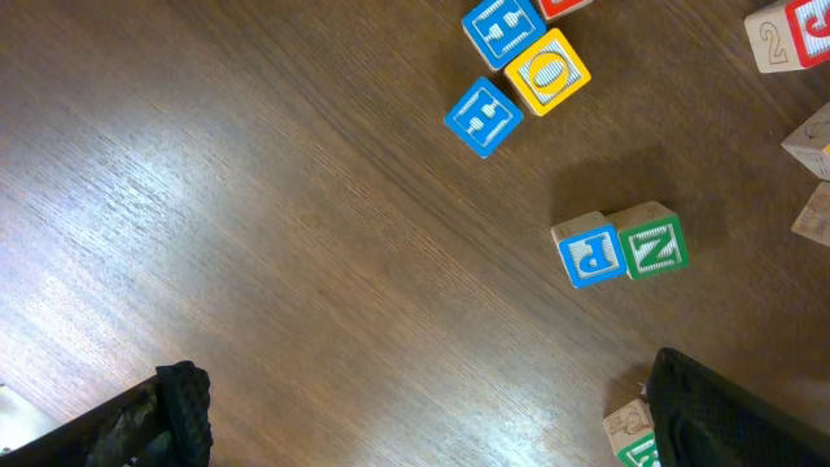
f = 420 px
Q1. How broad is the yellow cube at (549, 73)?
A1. roughly 0.031 m

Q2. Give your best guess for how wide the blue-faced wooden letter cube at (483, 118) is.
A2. roughly 0.030 m

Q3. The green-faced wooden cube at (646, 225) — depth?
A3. roughly 0.218 m

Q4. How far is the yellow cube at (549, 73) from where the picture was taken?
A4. roughly 0.204 m

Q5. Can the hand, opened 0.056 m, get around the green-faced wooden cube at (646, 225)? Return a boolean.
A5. true

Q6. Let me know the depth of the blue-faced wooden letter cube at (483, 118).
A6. roughly 0.216 m

